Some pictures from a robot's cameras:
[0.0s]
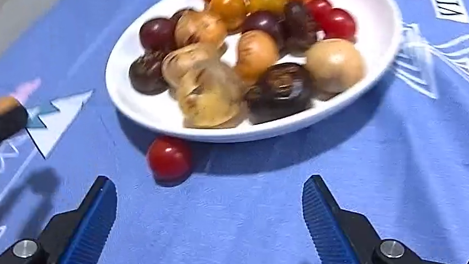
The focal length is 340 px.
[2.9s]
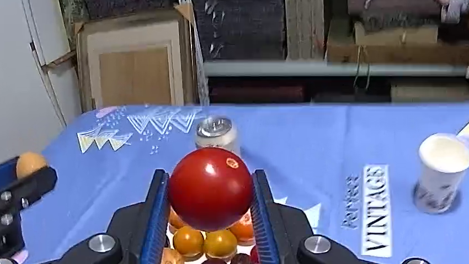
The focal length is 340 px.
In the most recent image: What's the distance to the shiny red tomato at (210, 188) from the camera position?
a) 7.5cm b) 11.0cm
b
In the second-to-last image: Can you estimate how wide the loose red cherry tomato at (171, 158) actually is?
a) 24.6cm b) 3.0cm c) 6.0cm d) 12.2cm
b
